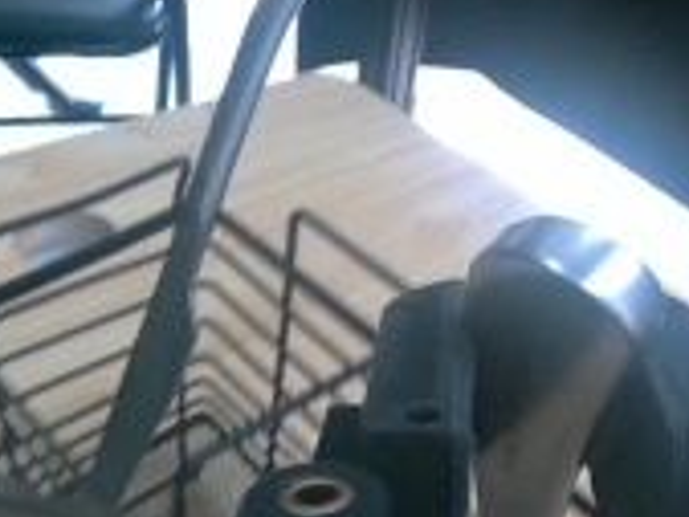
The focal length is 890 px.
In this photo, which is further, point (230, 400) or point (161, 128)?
point (161, 128)

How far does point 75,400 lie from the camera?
1.236 ft

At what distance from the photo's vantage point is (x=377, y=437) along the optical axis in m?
0.08

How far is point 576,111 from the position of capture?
147.8cm

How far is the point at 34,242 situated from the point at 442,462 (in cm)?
41.2

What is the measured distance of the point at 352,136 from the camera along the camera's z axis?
57.0 cm

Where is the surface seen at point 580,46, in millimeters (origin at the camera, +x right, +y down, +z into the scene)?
(387, -343, 1433)

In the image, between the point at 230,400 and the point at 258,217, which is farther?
the point at 258,217

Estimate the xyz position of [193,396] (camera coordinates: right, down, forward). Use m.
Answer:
(-0.062, 0.059, 0.381)

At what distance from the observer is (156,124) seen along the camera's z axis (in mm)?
554

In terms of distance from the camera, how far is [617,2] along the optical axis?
1348 mm

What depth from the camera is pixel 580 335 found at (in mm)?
87

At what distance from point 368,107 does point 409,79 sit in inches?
38.60

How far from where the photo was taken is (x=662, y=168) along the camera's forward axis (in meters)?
1.36

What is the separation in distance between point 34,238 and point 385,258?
0.573 ft

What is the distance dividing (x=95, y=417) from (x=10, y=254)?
11.6cm

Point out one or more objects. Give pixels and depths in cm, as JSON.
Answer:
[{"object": "long utensil", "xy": [205, 173], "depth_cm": 26.2}, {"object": "silver metal utensil", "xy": [544, 392], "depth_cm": 9.0}]

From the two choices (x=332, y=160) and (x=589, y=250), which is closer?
(x=589, y=250)
